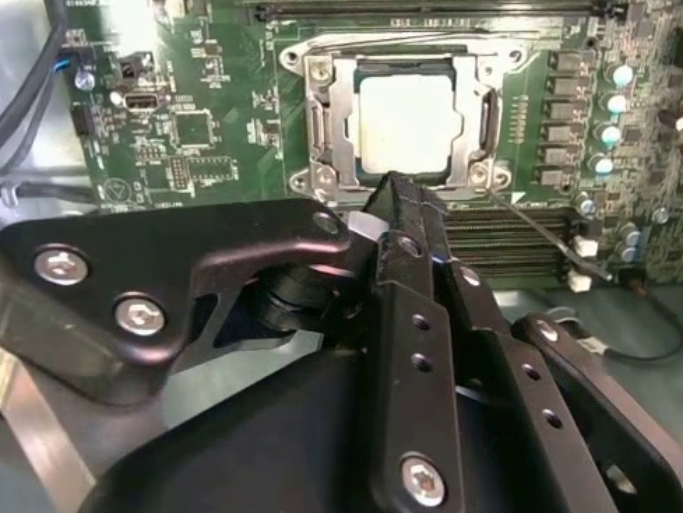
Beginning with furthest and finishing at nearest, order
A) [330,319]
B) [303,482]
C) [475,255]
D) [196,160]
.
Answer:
1. [475,255]
2. [196,160]
3. [330,319]
4. [303,482]

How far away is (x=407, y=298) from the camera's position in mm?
97

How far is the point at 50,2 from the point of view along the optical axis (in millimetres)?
210

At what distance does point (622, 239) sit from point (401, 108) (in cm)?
13.3

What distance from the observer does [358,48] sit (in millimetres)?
225

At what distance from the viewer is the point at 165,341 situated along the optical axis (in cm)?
6.9

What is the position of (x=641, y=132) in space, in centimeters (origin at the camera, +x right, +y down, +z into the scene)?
(13.7, -5.7, 24.3)

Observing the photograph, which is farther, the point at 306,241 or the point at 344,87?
the point at 344,87

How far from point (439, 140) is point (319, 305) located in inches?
5.86

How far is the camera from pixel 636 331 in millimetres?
257

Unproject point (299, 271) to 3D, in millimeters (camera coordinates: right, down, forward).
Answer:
(-8, 3, 106)

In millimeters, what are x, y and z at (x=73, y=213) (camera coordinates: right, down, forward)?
(-135, -22, 284)

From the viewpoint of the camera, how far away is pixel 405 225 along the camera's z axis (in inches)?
5.31

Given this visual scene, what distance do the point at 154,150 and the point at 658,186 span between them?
23.7cm

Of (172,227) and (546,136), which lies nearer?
(172,227)

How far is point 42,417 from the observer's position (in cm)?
6.8

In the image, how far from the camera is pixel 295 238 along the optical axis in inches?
4.01

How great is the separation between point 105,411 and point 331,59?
0.19 m

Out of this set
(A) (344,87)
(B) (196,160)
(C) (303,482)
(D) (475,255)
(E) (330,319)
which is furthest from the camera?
(D) (475,255)

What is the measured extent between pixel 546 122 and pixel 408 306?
0.592ft

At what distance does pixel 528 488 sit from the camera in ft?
0.24

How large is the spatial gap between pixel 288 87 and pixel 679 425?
0.685 feet

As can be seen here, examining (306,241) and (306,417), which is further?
(306,241)
